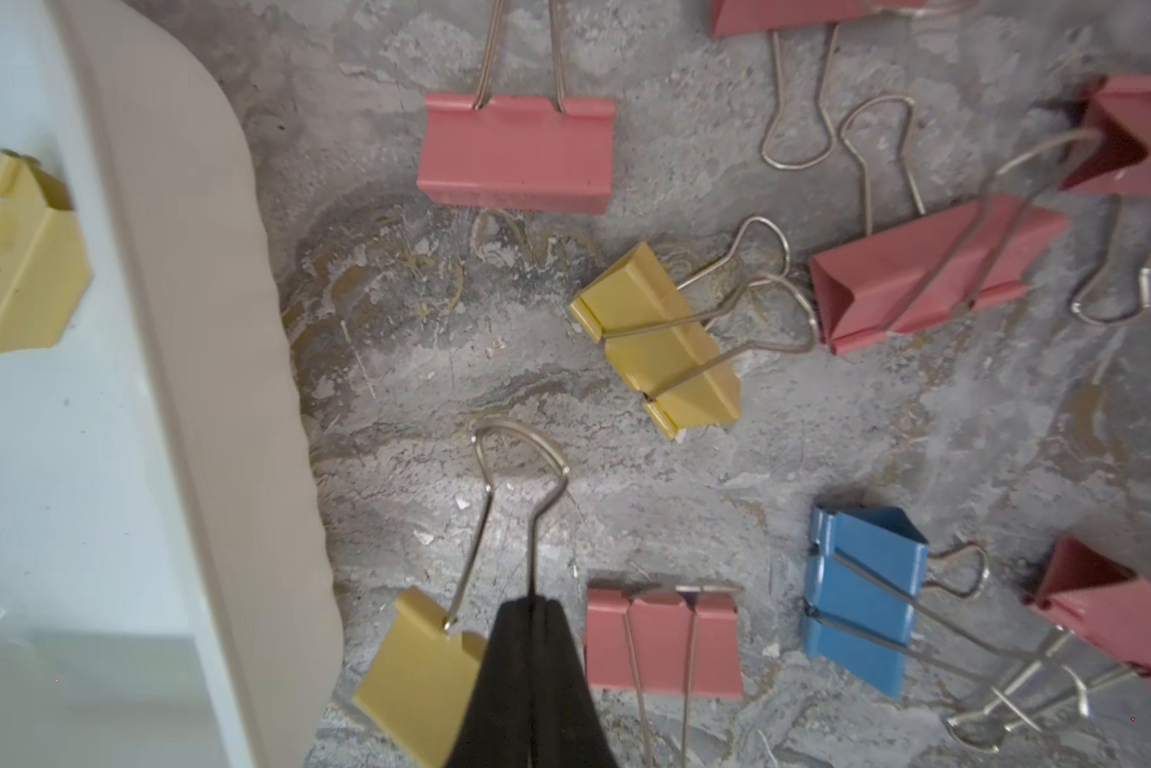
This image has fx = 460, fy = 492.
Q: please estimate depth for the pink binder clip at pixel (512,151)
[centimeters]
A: 12.0 centimeters
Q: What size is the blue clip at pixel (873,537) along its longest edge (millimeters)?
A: 52 millimeters
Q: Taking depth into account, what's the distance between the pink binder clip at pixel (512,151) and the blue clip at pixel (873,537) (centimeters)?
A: 15.0 centimeters
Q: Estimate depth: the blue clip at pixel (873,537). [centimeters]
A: 13.9 centimeters
